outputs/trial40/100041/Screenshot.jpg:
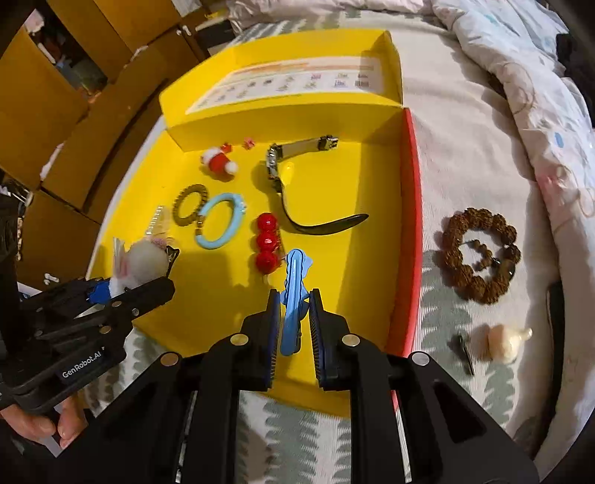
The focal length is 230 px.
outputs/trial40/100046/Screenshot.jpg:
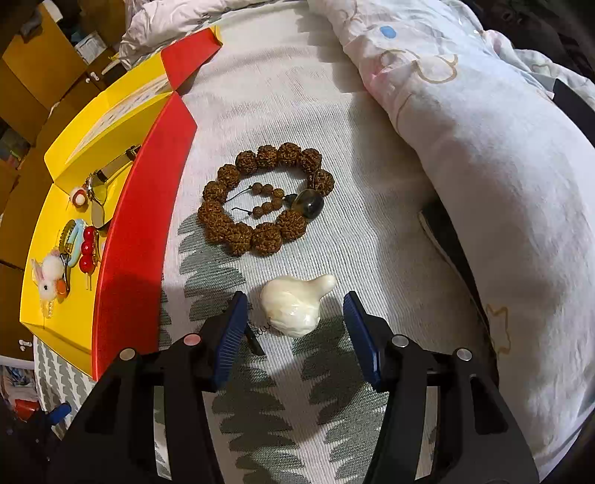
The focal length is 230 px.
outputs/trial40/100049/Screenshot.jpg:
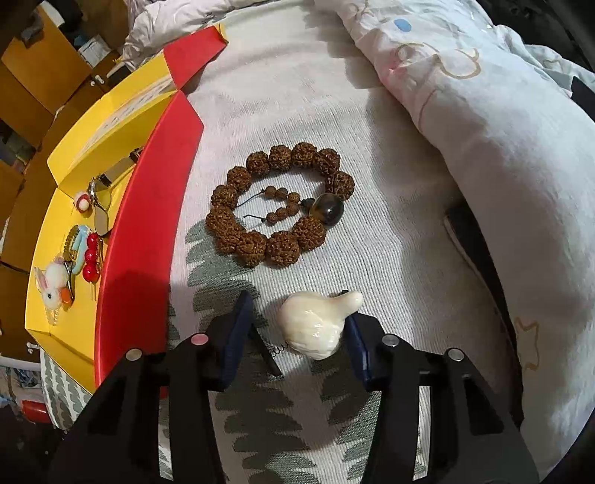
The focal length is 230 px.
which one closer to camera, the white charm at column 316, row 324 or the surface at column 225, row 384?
Pretty sure it's the surface at column 225, row 384.
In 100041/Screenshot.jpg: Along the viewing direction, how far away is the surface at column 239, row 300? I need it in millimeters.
Roughly 189mm from the viewpoint.
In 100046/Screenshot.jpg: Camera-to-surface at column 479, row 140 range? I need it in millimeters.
I'd estimate 78mm.
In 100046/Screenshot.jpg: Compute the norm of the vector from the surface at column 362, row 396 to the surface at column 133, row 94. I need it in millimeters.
My estimate is 521mm.
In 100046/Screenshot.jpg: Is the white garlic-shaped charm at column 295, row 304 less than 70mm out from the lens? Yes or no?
No
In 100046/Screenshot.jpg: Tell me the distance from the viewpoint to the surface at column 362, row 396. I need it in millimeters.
I'd say 106mm.
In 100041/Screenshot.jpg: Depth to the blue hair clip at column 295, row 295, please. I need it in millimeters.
115mm from the camera.
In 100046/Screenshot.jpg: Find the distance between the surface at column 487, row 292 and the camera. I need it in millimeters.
I'd say 83mm.
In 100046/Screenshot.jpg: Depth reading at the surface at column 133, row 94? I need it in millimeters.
It's roughly 284mm from the lens.
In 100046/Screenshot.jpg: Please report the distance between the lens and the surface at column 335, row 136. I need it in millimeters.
Estimated at 174mm.
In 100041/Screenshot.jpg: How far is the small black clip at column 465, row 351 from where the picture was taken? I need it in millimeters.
About 129mm.
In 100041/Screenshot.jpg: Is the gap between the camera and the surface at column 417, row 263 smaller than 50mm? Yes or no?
No
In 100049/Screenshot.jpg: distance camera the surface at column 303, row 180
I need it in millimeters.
About 159mm.
